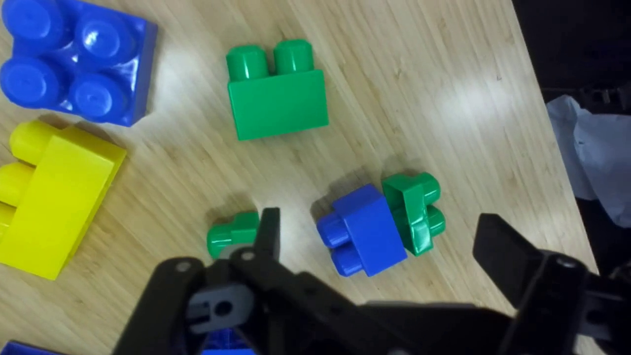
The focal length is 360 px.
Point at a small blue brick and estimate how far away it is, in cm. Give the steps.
Pixel: (358, 230)
Opposite edges: (343, 197), (378, 271)
Size in the image = sqrt((378 - 343)^2 + (271 - 197)^2) = 82 px
Actual size ≈ 6.5 cm
Depth = focal length * actual size / size in the image = 360 * 6.5 / 82 = 28.5 cm
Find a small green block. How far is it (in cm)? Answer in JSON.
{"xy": [230, 233], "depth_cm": 25.8}
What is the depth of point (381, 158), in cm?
29.7
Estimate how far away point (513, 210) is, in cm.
34.4
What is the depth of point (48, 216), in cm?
22.5
